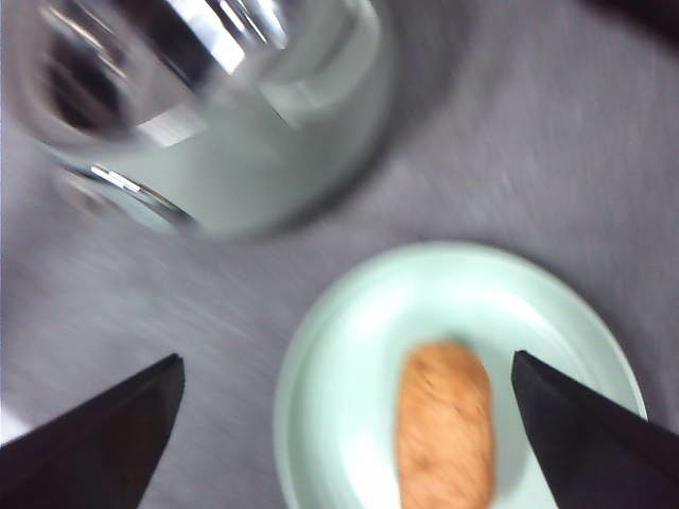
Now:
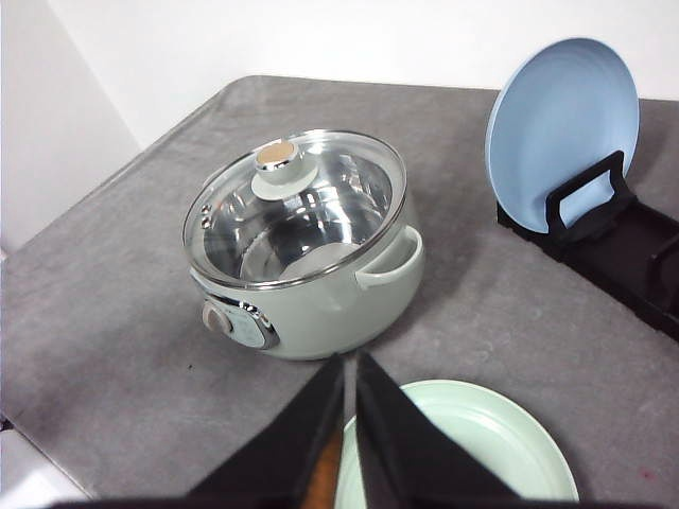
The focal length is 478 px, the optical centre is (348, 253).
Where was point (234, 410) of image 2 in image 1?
[169, 308]
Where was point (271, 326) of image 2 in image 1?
[165, 208]
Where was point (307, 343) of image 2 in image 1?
[230, 220]
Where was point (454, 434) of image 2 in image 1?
[456, 318]
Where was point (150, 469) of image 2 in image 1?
[83, 390]
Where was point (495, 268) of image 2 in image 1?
[510, 46]
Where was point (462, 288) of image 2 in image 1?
[458, 89]
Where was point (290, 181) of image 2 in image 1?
out of view
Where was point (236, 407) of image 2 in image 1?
[169, 304]
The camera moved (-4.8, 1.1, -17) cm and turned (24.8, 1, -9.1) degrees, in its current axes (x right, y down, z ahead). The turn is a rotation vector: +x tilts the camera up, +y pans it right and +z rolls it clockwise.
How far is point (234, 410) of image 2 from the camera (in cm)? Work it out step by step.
Same point in image 1: (169, 308)
Lens distortion: small
With the camera's turn undone = (169, 308) rotated by (-24.8, -1, 9.1) degrees = (106, 507)
Shift in x = 106 - 234 = -128 px
Pixels from centre = 106 - 348 = -242 px
Depth = (focal length × move right - pixels from centre × move ahead) / shift = (478 × (-4.8) - (-242) × (-17)) / (-128) = (-2294.4 - 4114) / (-128) = -6408.4 / (-128) = 50.1 cm
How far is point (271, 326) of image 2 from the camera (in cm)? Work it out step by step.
Same point in image 1: (165, 208)
Lens distortion: small
With the camera's turn undone = (165, 208) rotated by (-24.8, -1, 9.1) degrees = (140, 389)
Shift in x = 140 - 271 = -131 px
Pixels from centre = 140 - 348 = -208 px
Depth = (focal length × move right - pixels from centre × move ahead) / shift = (478 × (-4.8) - (-208) × (-17)) / (-131) = (-2294.4 - 3536) / (-131) = -5830.4 / (-131) = 44.5 cm
